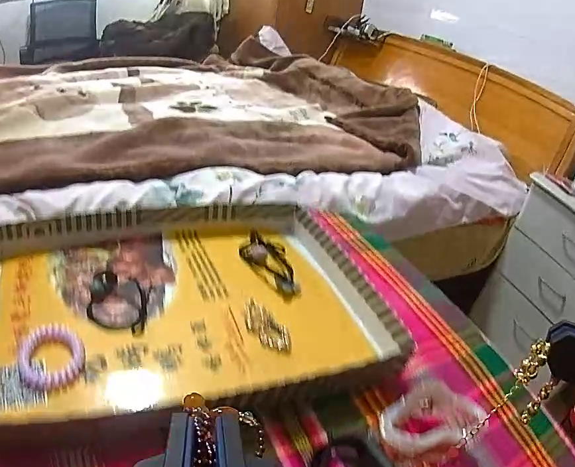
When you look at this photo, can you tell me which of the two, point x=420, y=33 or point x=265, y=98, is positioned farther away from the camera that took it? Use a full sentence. Comparing point x=420, y=33 with point x=265, y=98, the object at greater depth is point x=420, y=33.
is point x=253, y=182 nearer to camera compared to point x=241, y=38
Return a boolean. true
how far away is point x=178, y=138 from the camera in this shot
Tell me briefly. The scene depth at point x=178, y=138 is 0.85 metres.
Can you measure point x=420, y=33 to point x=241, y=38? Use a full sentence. Taking depth into account, point x=420, y=33 and point x=241, y=38 are 1.08 metres apart.
